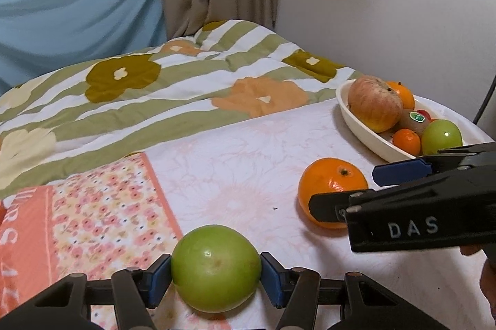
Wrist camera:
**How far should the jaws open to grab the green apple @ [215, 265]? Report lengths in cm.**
4.7

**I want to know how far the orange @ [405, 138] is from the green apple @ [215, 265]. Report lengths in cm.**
25.3

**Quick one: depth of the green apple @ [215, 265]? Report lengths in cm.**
12.2

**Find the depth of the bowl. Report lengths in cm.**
22.0

